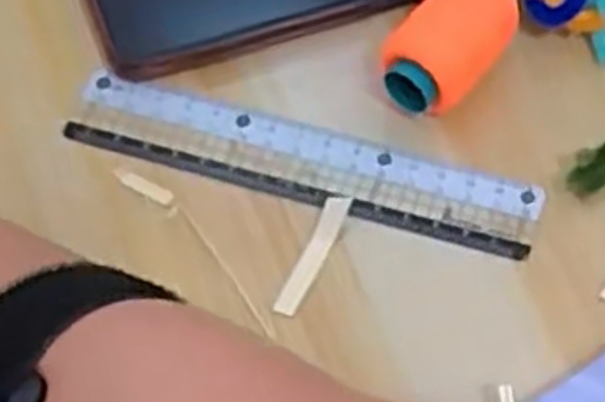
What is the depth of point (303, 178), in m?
0.346
